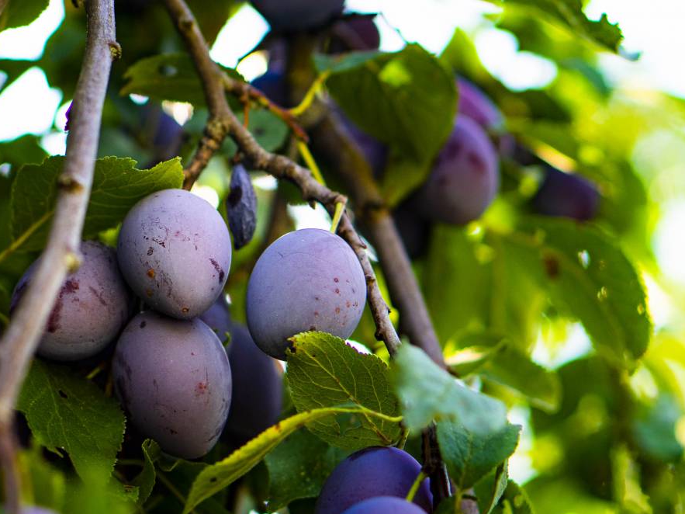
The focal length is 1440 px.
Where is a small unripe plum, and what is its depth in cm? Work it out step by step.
Pixel: (174, 383)
Opposite edges: (144, 312), (203, 454)
Span in the image = √((203 − 144)² + (454 − 312)²) = 154 px
Real span ≈ 4.1 cm
Distance from the camera = focal length × real span / span in the image = 1440 × 4.1 / 154 = 38.3 cm
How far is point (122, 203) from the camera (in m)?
0.400
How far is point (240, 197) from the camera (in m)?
0.423
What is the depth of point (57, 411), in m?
0.383
